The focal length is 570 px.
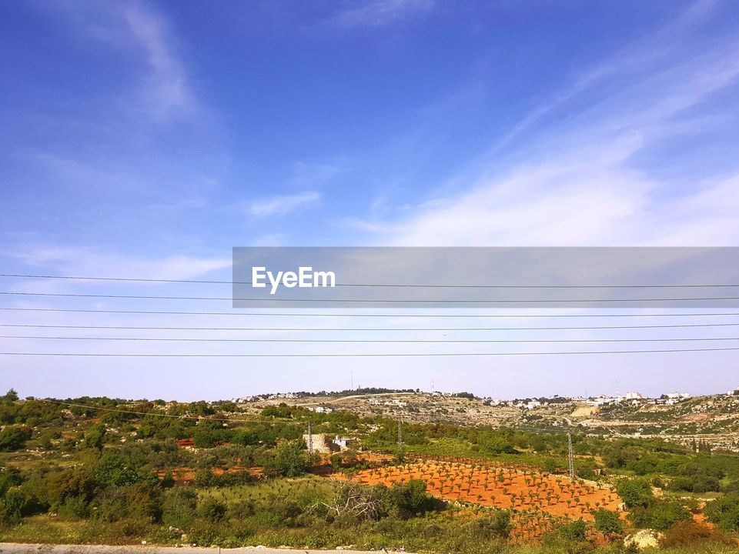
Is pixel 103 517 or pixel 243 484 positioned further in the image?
pixel 243 484

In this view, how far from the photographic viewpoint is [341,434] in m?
67.8

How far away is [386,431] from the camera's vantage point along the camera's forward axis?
7027 cm

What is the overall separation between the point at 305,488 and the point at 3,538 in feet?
56.4

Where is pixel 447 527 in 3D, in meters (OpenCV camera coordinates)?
(3.25, 10.39, 23.73)

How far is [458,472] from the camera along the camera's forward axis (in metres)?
43.8

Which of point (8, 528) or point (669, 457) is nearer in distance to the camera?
point (8, 528)

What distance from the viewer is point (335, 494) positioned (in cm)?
2836

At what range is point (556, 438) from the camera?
73717 mm

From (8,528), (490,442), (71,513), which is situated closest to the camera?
(8,528)

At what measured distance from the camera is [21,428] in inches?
2268

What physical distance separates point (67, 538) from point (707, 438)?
8260cm

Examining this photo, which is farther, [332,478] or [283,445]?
[283,445]

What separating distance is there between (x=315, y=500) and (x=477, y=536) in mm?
9385

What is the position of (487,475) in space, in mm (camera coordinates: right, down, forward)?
(8948, 15018, 43259)

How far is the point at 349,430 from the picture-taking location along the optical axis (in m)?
72.4

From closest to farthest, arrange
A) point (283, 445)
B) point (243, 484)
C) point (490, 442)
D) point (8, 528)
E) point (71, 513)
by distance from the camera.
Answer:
point (8, 528) → point (71, 513) → point (243, 484) → point (283, 445) → point (490, 442)

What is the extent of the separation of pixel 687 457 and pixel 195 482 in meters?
42.3

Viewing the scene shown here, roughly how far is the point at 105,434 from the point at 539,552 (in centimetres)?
5004

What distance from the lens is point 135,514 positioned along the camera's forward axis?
22876mm

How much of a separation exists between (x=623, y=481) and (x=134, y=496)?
28.9 metres

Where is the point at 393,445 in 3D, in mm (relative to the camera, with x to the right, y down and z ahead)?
(2509, 17342, 58759)

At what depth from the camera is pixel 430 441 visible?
215 feet
